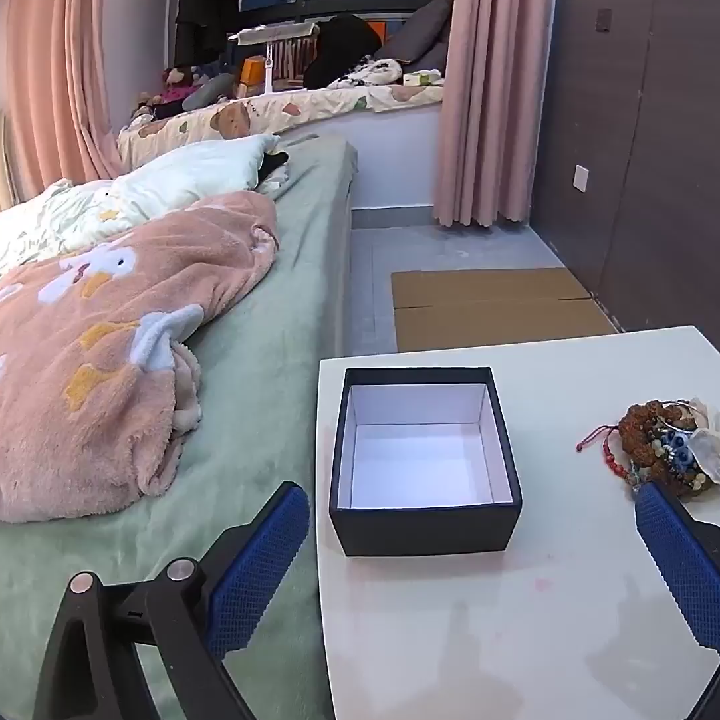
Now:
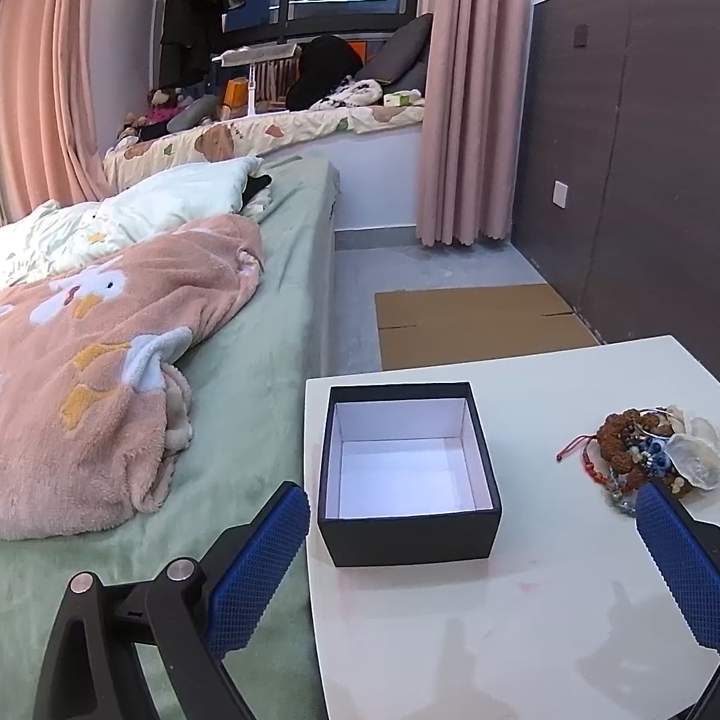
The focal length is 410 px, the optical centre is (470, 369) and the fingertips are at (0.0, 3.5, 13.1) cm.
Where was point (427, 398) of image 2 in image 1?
[446, 382]
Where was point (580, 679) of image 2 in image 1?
[588, 674]
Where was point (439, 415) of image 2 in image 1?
[457, 400]
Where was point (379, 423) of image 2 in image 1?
[396, 406]
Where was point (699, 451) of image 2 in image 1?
out of view
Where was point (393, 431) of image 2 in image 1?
[409, 416]
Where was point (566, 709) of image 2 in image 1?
[572, 706]
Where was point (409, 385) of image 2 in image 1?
[427, 369]
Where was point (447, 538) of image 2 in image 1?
[461, 531]
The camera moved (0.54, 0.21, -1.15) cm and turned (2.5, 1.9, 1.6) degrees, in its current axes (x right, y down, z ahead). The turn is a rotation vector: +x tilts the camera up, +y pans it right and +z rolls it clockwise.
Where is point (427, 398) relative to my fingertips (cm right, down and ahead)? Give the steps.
Same point in image 1: (446, 382)
Lens distortion: small
Corrected for the turn = (446, 382) rotated by (-2.5, -1.9, -1.6) degrees = (433, 401)
Parallax in x = 433 - 427 = 6 px, too small to triangulate
Depth by eye ≈ 31.0 cm
Right of the camera = (x - centre x) * depth / focal length = (427 - 470) * 31.0 / 410 = -3.3 cm
Down from the camera = (y - centre y) * depth / focal length = (398 - 369) * 31.0 / 410 = 2.2 cm
From the fingertips = (right, down, depth) - fingertips = (-3.3, 2.2, 31.0) - (0.0, 3.5, 13.1) = (-3.3, -1.3, 17.9) cm
Between the fingers? no
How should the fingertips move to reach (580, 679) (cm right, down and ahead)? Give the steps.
Same point in image 1: (588, 674)
Lens distortion: too large to triangulate
Depth by eye ≈ 18.7 cm
Right of the camera ≈ 6.6 cm
Down from the camera ≈ 18.6 cm
From the fingertips = (right, down, depth) - fingertips = (6.6, 18.6, 18.7) - (0.0, 3.5, 13.1) = (6.6, 15.1, 5.6) cm
Between the fingers? no
